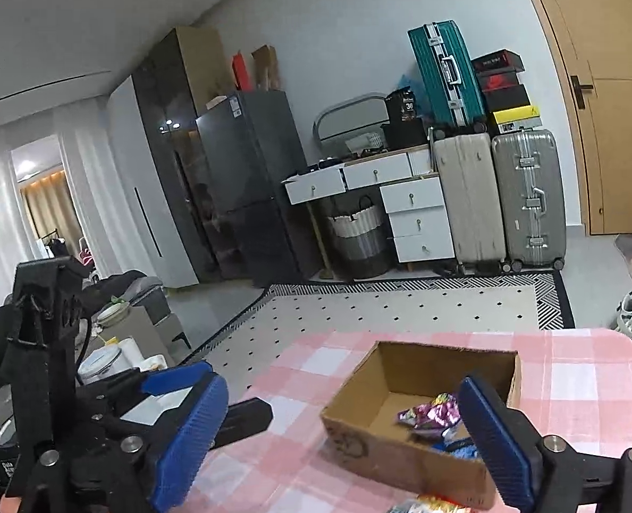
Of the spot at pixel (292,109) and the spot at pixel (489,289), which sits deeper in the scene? The spot at pixel (292,109)
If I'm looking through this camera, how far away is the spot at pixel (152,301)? 2.10 metres
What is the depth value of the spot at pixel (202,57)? 2.79 metres
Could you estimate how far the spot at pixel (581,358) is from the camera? 0.41 metres
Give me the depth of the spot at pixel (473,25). 1.88 metres
